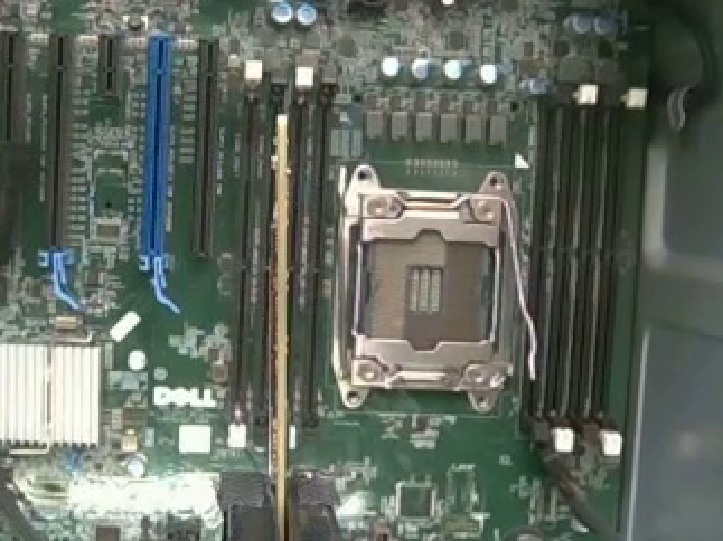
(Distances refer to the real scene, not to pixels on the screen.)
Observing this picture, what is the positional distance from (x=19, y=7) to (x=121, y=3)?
0.043 m

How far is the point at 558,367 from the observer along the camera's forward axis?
39.2 cm

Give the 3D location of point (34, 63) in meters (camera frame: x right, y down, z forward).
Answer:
(-0.135, -0.086, 0.348)

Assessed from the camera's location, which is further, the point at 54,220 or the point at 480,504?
the point at 480,504

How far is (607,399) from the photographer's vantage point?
0.397 meters

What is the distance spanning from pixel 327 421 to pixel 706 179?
177mm

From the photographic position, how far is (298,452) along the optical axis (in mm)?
382

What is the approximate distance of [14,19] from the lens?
0.345m

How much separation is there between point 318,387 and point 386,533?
0.229 ft

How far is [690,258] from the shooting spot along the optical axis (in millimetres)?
366

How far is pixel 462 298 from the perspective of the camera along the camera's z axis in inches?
15.11

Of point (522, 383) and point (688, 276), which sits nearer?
point (688, 276)

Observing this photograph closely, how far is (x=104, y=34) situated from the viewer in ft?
1.145

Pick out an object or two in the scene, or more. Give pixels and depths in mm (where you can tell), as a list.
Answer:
- ram (285,293)
- CPU socket (421,285): 381 mm

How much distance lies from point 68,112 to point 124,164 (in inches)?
1.24

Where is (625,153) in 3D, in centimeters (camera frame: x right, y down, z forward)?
(11.0, -5.0, 39.2)

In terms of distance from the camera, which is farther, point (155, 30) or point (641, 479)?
point (641, 479)

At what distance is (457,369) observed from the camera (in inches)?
15.15
